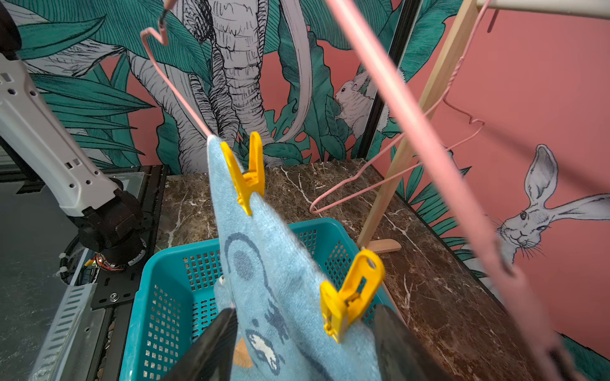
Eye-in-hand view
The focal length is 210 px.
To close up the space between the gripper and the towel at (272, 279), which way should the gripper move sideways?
left
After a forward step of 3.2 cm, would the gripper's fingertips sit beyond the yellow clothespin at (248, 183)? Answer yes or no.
no
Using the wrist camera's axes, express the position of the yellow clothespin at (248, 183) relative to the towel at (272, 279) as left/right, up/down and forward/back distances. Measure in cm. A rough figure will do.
2 cm to the left, then 6 cm up, then 0 cm forward
